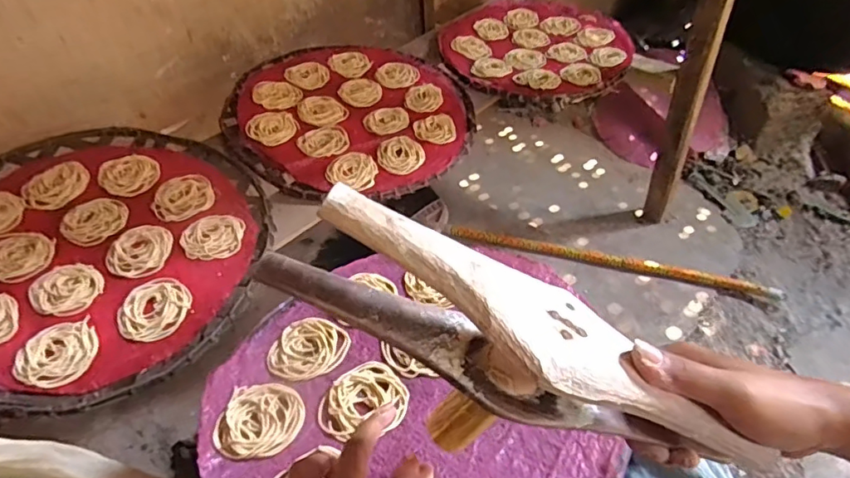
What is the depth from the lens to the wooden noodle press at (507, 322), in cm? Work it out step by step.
Edge pixels: (319, 208), (772, 466)
Physical span parallel to the image plane: about 30.4 cm
Span in pixels = sqrt((772 - 319)^2 + (466 - 208)^2) = 521 px
Focal length: about 540 px
Distance = focal length * physical span / span in pixels = 540 * 30.4 / 521 = 31.5 cm
